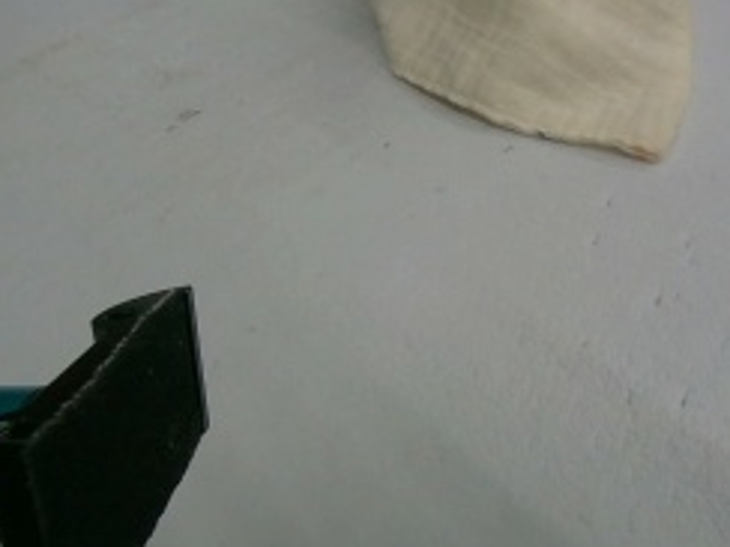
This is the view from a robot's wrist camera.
Prompt: Depth to pixel (x=387, y=300), please. Report lengths in cm. Return JSON.
Response: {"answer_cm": 18.9}

Prompt: depth of pixel (x=644, y=482)
Report lengths in cm. Return JSON.
Response: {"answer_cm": 14.4}

Prompt: Report the depth value at pixel (x=210, y=515). Report lengths in cm. Return JSON.
Response: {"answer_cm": 15.1}

